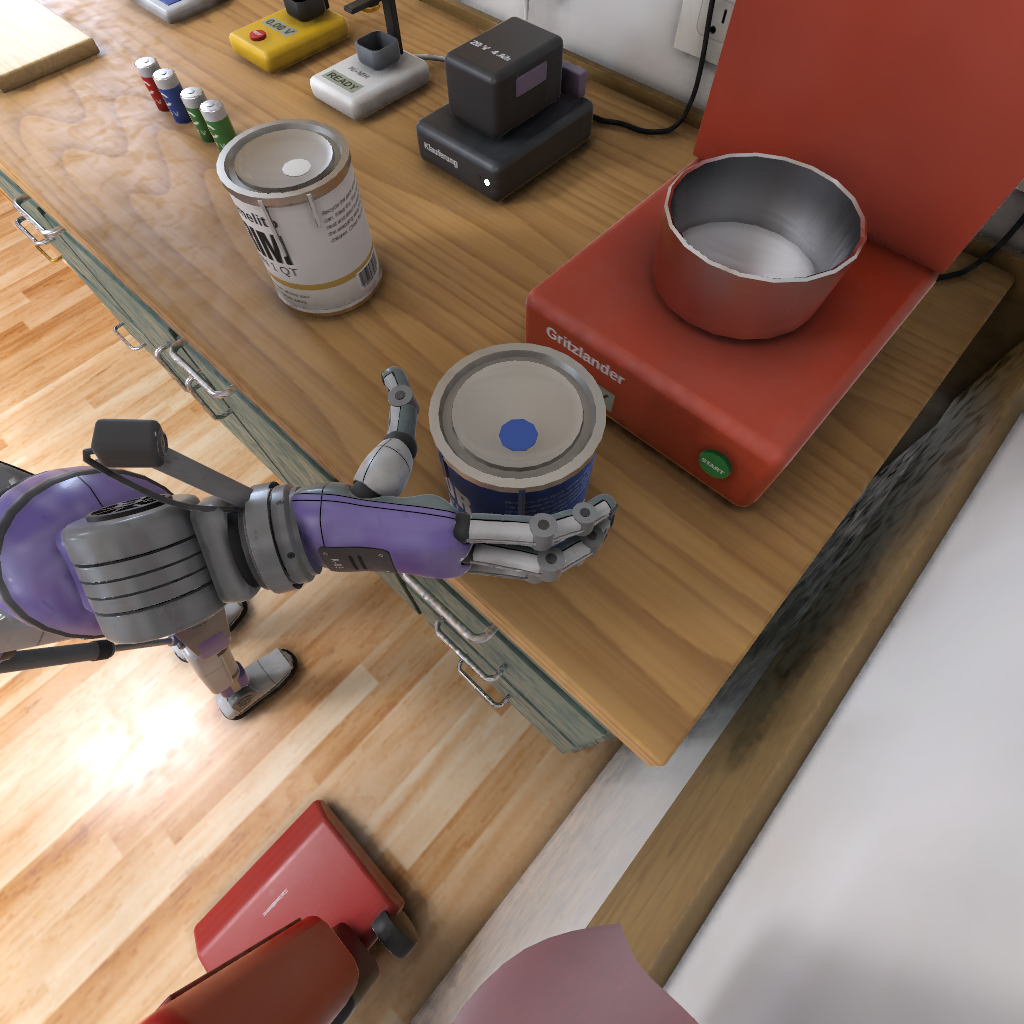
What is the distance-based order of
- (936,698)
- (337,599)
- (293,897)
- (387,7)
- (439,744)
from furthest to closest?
(337,599) > (439,744) > (293,897) > (387,7) > (936,698)

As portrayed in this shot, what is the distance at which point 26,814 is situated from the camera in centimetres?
113.5

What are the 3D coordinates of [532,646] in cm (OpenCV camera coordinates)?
(1.5, 9.7, 38.7)

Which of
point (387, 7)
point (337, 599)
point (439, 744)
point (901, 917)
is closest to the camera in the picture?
point (901, 917)

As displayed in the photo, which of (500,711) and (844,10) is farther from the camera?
(500,711)

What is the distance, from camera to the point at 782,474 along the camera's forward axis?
445mm

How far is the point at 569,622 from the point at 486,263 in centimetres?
38.4

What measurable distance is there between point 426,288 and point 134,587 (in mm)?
391

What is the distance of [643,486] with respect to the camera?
1.449 ft

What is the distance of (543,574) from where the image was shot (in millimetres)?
308

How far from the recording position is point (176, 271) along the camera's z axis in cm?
55.9

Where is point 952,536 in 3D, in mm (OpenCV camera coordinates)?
(320, 18, 391)

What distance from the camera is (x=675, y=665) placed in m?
0.38

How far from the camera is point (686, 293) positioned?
0.39 metres

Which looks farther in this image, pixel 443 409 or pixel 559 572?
pixel 443 409

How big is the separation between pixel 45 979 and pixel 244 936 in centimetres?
40.9

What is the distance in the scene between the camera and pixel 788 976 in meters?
0.21

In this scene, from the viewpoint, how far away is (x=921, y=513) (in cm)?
44.9

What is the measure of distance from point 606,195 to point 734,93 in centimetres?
17.8

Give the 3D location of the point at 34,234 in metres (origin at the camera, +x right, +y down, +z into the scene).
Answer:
(-1.728, -1.004, 1.947)

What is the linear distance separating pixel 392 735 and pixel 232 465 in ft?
2.86

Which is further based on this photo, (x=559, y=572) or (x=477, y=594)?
(x=477, y=594)

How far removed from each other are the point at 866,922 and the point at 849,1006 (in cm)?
3.0
